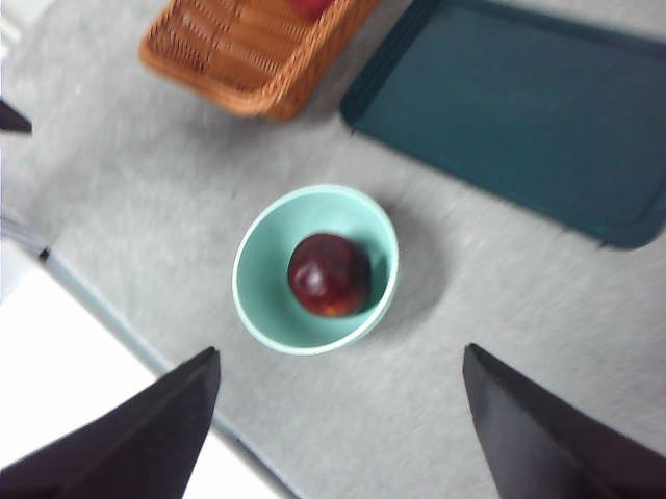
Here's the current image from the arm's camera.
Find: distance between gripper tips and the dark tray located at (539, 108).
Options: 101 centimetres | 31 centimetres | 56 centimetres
31 centimetres
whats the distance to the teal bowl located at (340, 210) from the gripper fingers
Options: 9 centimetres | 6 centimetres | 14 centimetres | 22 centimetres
22 centimetres
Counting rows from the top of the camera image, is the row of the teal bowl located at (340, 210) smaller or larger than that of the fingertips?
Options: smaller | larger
smaller
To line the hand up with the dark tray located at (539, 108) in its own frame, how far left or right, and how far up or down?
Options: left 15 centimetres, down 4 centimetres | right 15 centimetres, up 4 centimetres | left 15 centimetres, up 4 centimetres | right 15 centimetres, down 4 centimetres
right 15 centimetres, up 4 centimetres
